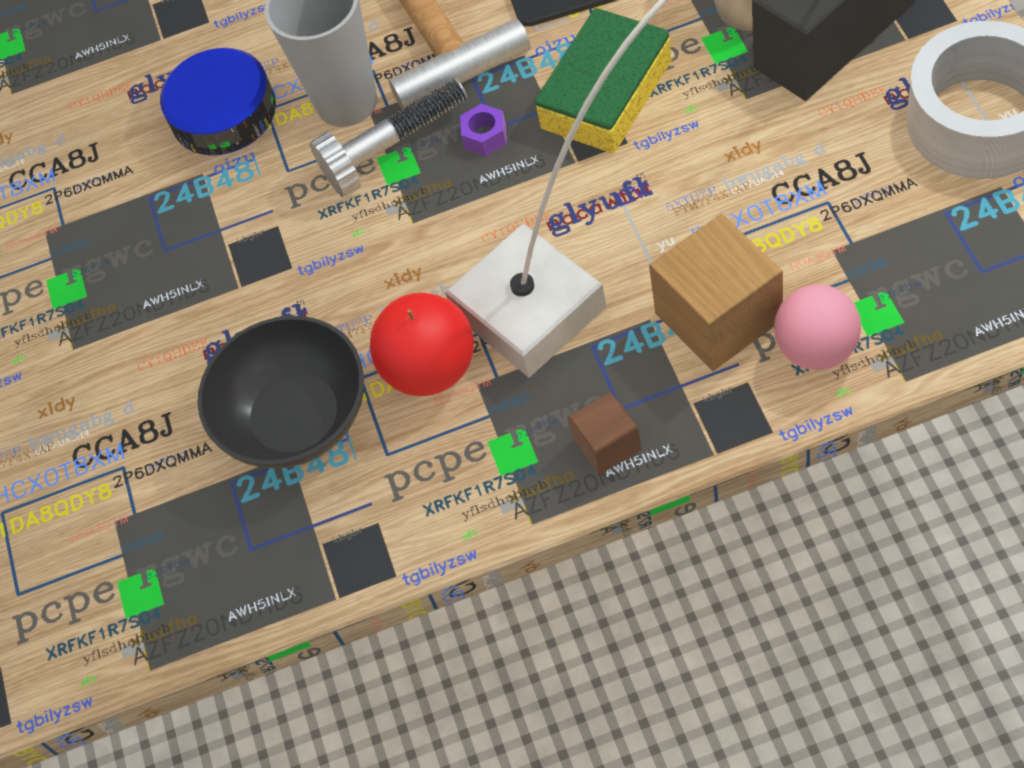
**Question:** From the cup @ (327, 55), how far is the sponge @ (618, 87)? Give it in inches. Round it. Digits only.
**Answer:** 8

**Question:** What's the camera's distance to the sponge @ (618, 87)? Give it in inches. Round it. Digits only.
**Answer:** 48

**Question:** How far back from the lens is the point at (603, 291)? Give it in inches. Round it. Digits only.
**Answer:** 45

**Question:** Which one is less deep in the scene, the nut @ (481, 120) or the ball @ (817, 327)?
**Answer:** ball

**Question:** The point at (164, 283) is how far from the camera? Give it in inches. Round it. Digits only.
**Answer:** 48

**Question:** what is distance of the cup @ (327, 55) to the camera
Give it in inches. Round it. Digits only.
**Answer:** 47

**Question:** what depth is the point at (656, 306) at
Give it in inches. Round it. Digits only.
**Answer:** 45

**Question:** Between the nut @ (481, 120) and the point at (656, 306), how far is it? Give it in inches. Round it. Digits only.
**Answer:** 9

